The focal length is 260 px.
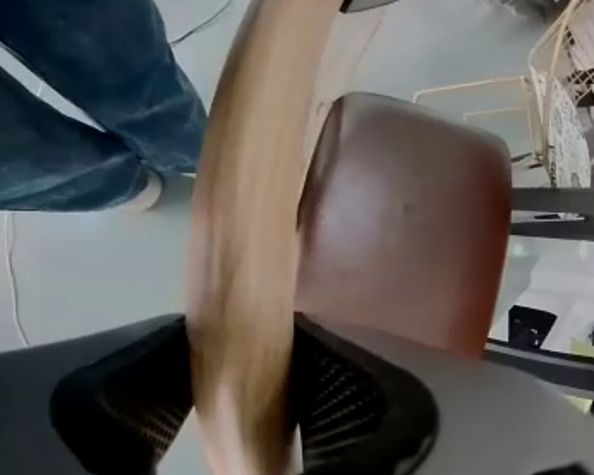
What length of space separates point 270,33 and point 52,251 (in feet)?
2.47

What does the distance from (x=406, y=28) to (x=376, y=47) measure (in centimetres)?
23.2

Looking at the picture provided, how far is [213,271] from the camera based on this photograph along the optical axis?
0.233ft

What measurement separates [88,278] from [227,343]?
0.69 meters

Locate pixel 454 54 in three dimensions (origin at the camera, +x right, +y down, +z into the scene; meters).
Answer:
(0.784, -0.809, 0.972)

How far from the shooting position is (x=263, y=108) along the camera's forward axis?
6.9 centimetres

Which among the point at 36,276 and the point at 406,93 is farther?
the point at 406,93

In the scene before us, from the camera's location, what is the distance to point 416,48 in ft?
2.90

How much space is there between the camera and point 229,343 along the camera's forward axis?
0.245 feet

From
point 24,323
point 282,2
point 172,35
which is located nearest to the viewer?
point 282,2

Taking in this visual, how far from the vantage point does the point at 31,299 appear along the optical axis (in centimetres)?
47.6

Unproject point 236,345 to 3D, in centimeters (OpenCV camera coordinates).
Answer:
(-1.7, 3.3, 7.5)

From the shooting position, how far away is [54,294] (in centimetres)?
50.2

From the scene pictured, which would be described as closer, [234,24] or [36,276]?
[36,276]

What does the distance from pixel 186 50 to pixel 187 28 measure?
82 millimetres

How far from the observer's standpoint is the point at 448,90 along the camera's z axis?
0.95 m

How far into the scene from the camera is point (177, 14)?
55.2 centimetres
